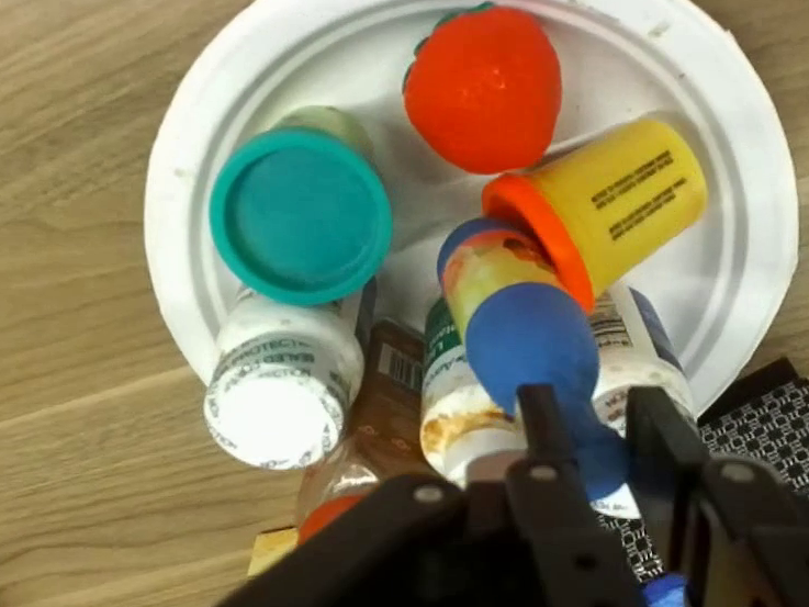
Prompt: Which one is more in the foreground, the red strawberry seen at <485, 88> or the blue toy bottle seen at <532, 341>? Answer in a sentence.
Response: Between the red strawberry seen at <485, 88> and the blue toy bottle seen at <532, 341>, the lens is nearest to the blue toy bottle.

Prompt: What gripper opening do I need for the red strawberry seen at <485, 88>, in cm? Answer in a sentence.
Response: The width of the red strawberry seen at <485, 88> is 4.5 centimetres.

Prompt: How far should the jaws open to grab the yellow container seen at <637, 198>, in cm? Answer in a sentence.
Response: The breadth of the yellow container seen at <637, 198> is about 3.8 centimetres.

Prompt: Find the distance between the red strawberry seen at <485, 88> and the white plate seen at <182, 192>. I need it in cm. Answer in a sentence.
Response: The direct distance between the red strawberry seen at <485, 88> and the white plate seen at <182, 192> works out to 10.6 centimetres.

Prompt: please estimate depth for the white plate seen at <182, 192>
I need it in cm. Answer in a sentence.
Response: The distance between the camera and the white plate seen at <182, 192> comes out to 25.9 centimetres.

